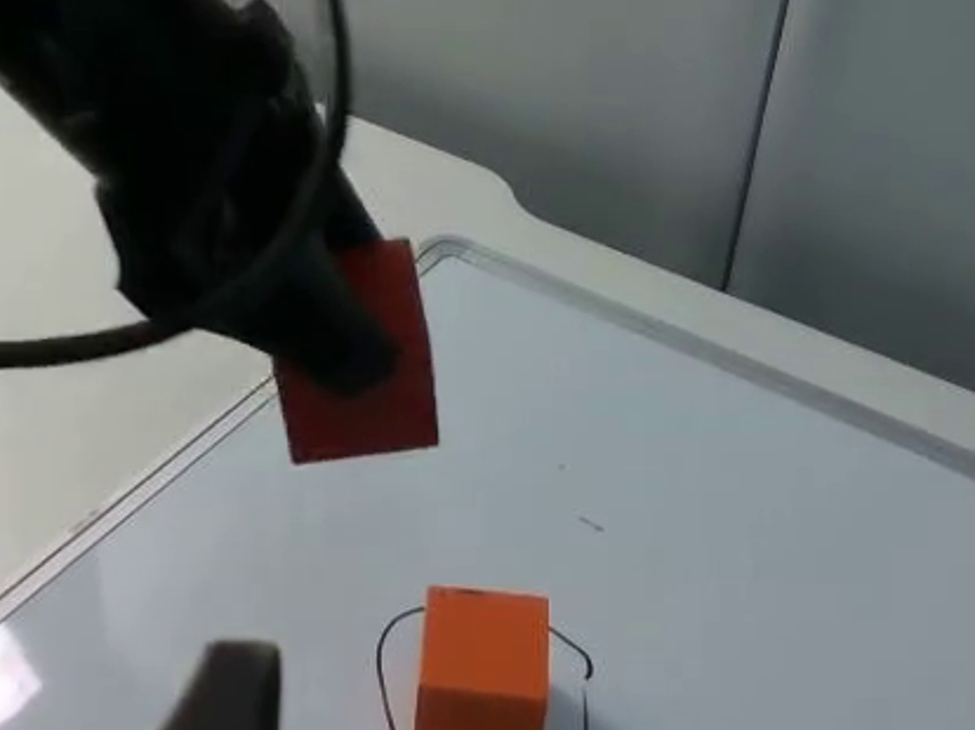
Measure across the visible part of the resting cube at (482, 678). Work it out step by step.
Real span ~ 4.8 cm
Opposite edges: (419, 673), (548, 685)
Span in pixels = sqrt((548 - 419)**2 + (685 - 673)**2) = 130 px
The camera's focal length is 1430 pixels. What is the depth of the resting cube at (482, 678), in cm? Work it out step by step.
Depth = focal length * real span / span in pixels = 1430 * 4.8 / 130 = 52.8 cm
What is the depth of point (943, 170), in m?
0.757
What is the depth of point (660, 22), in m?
0.825
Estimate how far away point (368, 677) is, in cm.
60.5
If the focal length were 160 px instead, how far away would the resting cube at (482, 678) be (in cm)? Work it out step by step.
Depth = focal length * real span / span in pixels = 160 * 4.8 / 130 = 5.9 cm
